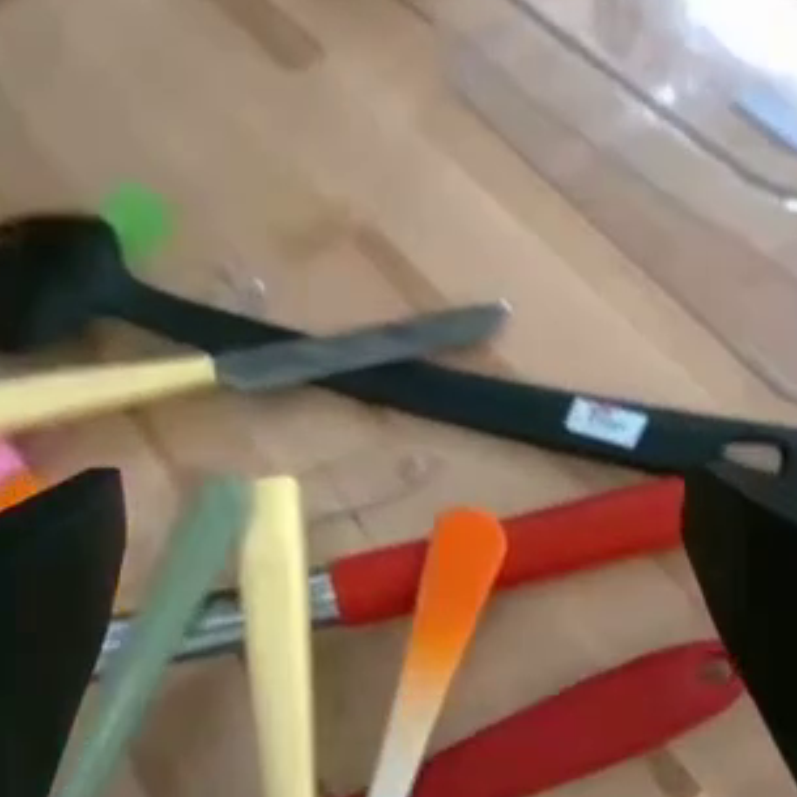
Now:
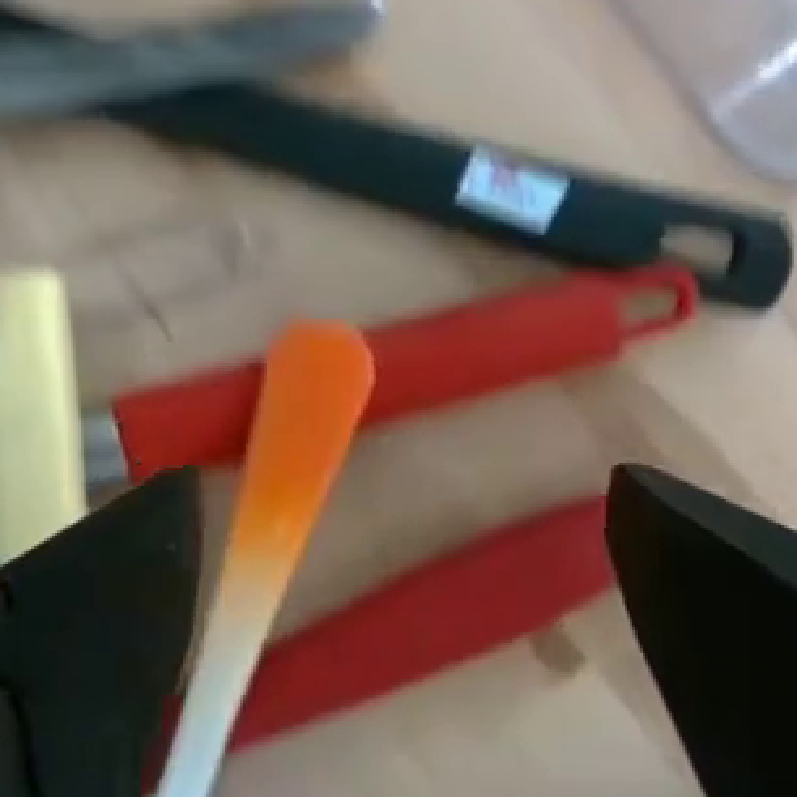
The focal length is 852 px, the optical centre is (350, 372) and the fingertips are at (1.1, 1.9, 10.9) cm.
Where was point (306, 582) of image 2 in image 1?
[463, 704]
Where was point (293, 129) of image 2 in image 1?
[447, 388]
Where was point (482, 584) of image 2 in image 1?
[600, 706]
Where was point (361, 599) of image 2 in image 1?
[506, 719]
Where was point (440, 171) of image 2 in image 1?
[551, 411]
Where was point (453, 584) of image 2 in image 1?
[576, 705]
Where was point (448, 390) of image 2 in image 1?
[566, 561]
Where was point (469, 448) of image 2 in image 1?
[586, 606]
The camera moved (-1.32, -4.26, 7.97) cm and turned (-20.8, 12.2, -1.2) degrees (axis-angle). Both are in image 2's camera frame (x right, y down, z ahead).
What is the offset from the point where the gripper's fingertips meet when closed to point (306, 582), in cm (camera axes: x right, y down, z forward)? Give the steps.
Match in image 1: (463, 704)
Lens distortion: small
Corrected for the turn = (463, 704) rotated by (20.8, -12.2, 1.2) degrees = (274, 378)
Parallax in y = 378 − 582 = -204 px
Pixels from centre = 378 − 372 = 6 px
Depth = (focal length × move down − pixels from centre × move ahead) ÷ parallax = (852 × (-4.26) − 6 × 7.97) ÷ (-204) = (-3629.52 − 47.82) ÷ (-204) = -3677.34 ÷ (-204) = 18.0 cm
Right of the camera = (x − centre x) × depth ÷ focal length = (306 − 350) × 18.0 ÷ 852 = -0.9 cm
Down from the camera = (y − centre y) × depth ÷ focal length = (582 − 372) × 18.0 ÷ 852 = 4.4 cm
Offset = (right, down, depth) − fingertips = (-0.9, 4.4, 18.0) − (1.1, 1.9, 10.9) = (-2.0, 2.5, 7.1) cm
Between the fingers? no
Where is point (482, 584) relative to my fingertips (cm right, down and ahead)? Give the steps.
Match in image 1: (600, 706)
Lens distortion: small
Corrected for the turn = (600, 706) rotated by (20.8, -12.2, 1.2) degrees = (397, 377)
Parallax in y = 377 − 584 = -207 px
Pixels from centre = 377 − 372 = 5 px
Depth = (focal length × move down − pixels from centre × move ahead) ÷ parallax = (852 × (-4.26) − 5 × 7.97) ÷ (-207) = (-3629.52 − 39.85) ÷ (-207) = -3669.37 ÷ (-207) = 17.7 cm
Right of the camera = (x − centre x) × depth ÷ focal length = (482 − 350) × 17.7 ÷ 852 = 2.7 cm
Down from the camera = (y − centre y) × depth ÷ focal length = (584 − 372) × 17.7 ÷ 852 = 4.4 cm
Offset = (right, down, depth) − fingertips = (2.7, 4.4, 17.7) − (1.1, 1.9, 10.9) = (1.6, 2.5, 6.8) cm
Between the fingers? no
